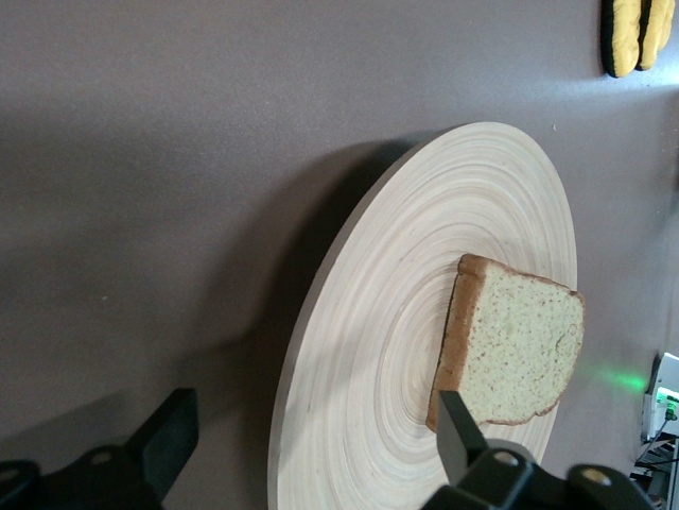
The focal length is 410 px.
[request] You're trying to reach the bread at column 515, row 328. Move left or right?
[reply] right
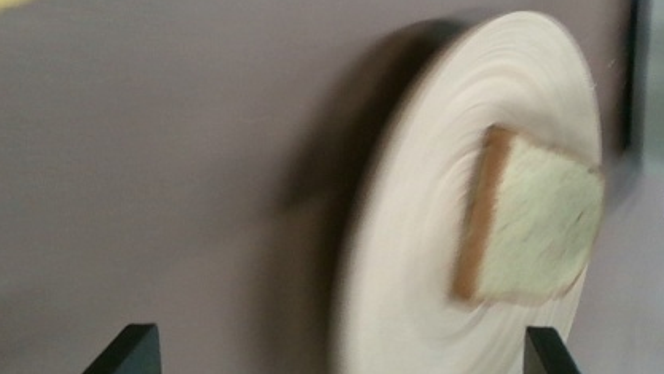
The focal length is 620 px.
[request] You're trying to reach the bread. Move left or right?
[reply] right
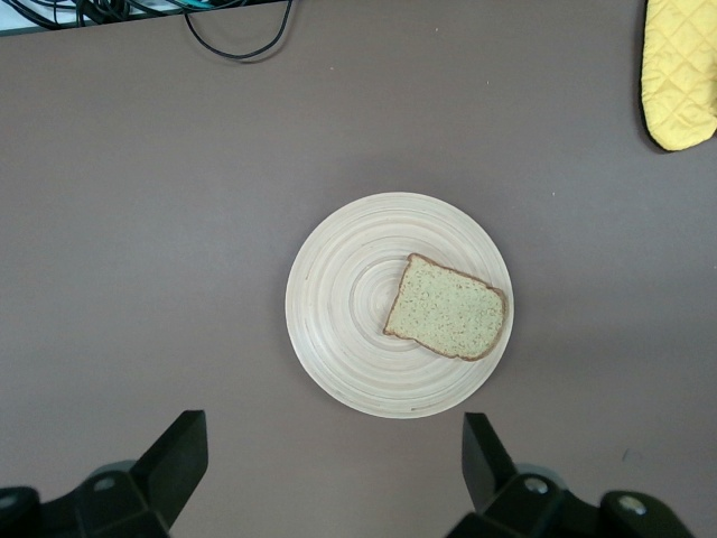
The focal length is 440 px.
[request] You're trying to reach the bread. Move left or right?
[reply] right
